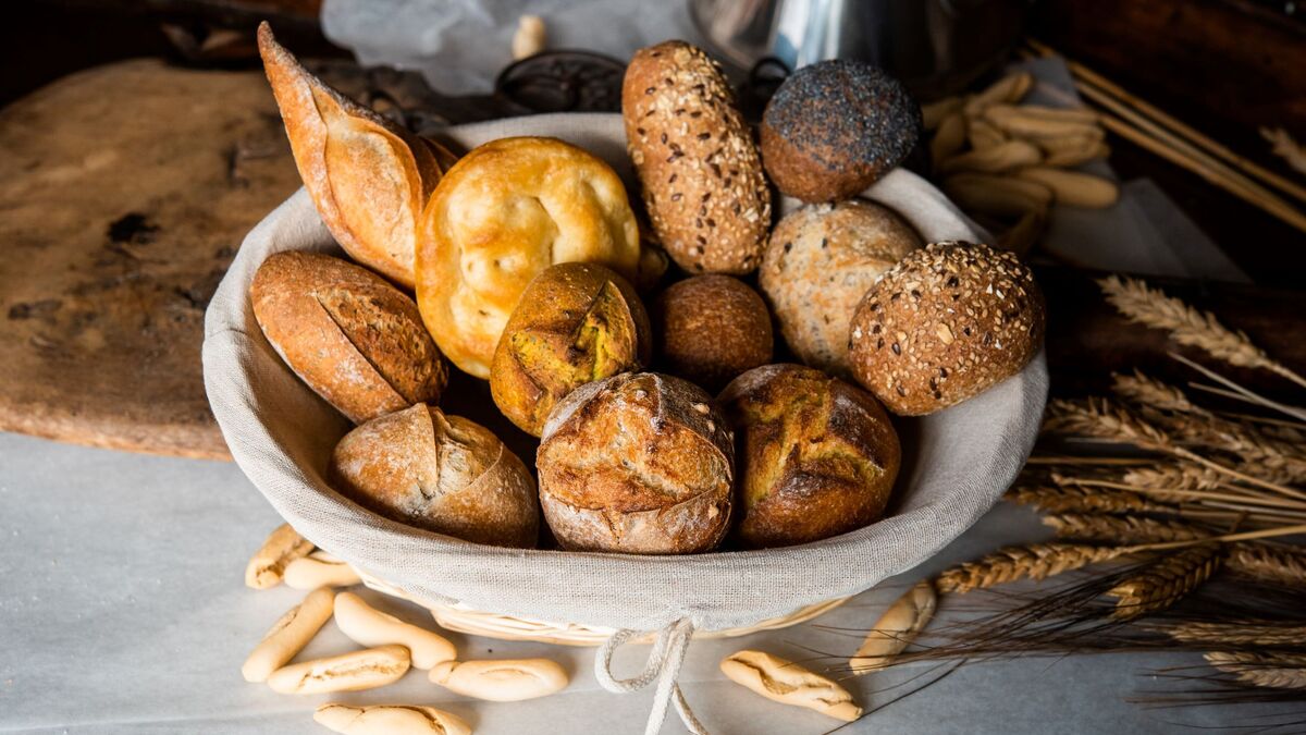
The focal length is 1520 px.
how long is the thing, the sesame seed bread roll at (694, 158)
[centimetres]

11.9

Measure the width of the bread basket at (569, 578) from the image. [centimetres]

32.0

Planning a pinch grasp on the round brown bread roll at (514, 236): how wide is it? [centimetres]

11.1

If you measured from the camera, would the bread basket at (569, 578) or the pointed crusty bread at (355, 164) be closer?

bread basket

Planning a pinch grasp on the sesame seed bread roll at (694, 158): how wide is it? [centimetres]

6.0

